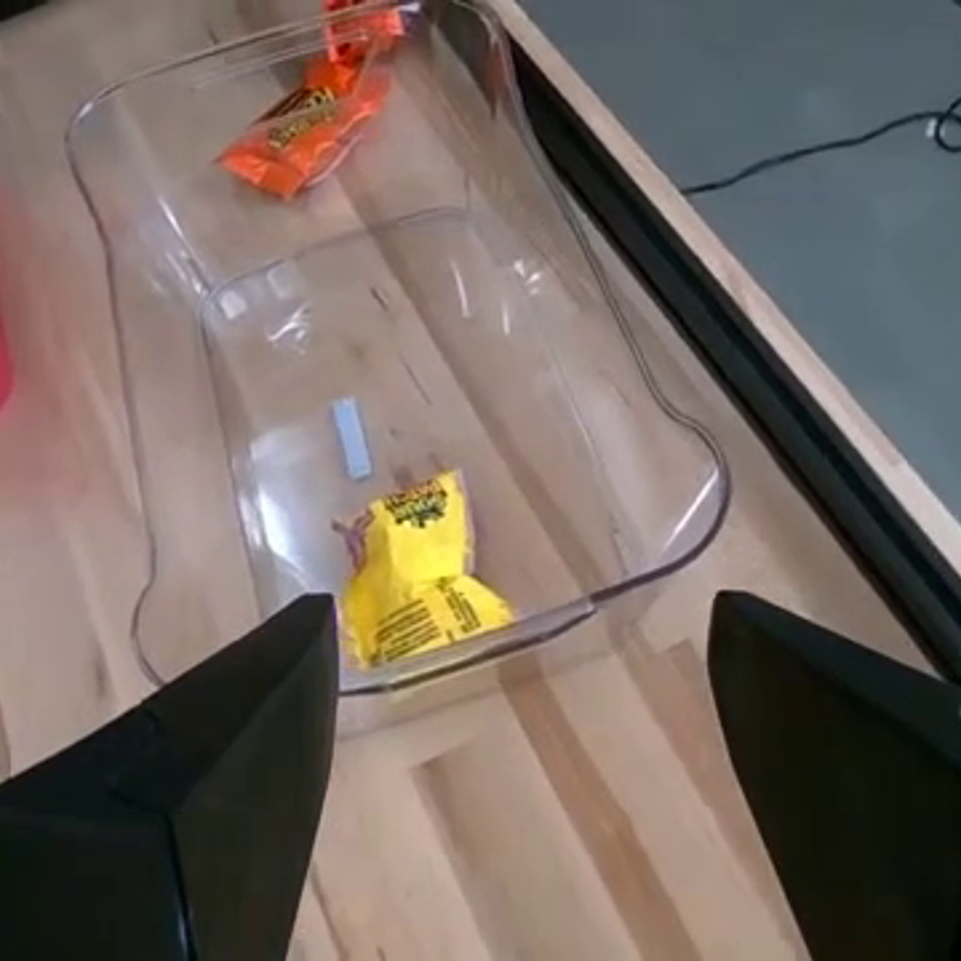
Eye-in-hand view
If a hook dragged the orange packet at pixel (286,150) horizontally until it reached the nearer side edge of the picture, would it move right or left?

left

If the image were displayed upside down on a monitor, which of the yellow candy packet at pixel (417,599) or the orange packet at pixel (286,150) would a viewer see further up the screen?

the yellow candy packet

